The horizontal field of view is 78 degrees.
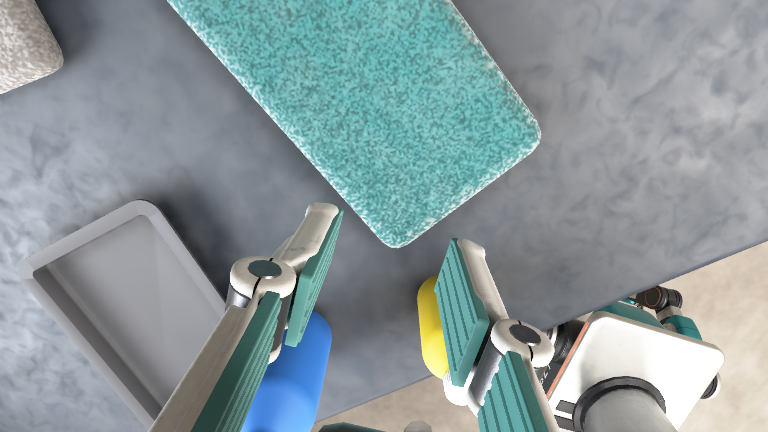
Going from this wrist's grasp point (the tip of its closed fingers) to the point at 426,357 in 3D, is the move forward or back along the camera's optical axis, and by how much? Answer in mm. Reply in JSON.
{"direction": "forward", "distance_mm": 326}

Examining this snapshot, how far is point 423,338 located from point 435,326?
0.84 inches

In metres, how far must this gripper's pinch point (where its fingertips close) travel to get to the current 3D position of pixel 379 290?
0.451

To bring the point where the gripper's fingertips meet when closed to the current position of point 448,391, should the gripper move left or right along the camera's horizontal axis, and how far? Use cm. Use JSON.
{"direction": "right", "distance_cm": 5.9}

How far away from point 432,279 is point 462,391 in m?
0.171

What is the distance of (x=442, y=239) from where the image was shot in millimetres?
590

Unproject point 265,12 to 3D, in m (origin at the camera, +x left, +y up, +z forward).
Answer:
(0.114, 0.196, 0.459)

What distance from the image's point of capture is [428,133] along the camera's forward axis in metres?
0.496

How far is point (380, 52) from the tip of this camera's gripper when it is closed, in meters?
0.349

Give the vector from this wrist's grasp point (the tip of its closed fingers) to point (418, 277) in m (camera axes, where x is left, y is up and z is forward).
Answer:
(-0.042, -0.059, 0.437)

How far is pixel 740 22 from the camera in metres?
0.500

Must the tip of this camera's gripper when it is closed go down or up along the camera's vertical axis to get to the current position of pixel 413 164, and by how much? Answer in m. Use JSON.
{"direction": "up", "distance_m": 0.075}

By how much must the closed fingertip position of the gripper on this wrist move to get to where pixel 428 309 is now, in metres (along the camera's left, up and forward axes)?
(-0.049, -0.087, 0.370)

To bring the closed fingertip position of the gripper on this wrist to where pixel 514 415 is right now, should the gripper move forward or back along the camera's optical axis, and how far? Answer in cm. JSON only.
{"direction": "back", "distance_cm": 6.6}

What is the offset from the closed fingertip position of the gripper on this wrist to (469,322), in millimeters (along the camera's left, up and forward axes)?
(-23, -11, -35)

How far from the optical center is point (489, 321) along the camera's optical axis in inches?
5.51

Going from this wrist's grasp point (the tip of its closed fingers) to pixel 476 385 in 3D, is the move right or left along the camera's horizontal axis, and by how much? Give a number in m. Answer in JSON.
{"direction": "right", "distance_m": 0.024}

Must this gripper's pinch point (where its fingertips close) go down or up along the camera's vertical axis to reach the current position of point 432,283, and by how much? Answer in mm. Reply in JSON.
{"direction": "down", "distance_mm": 63}

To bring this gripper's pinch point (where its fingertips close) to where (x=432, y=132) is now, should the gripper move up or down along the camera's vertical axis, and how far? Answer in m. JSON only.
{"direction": "up", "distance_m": 0.107}
